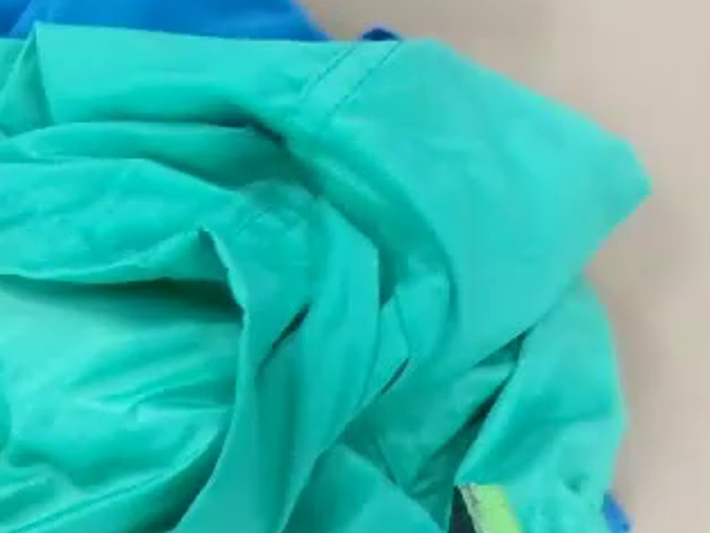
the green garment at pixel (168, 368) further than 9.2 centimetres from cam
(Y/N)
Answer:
Y
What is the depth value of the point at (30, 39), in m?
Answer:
0.179
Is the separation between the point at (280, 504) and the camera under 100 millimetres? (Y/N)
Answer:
N
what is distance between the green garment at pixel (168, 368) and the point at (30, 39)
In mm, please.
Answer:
90
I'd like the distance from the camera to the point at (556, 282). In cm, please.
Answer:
19.3
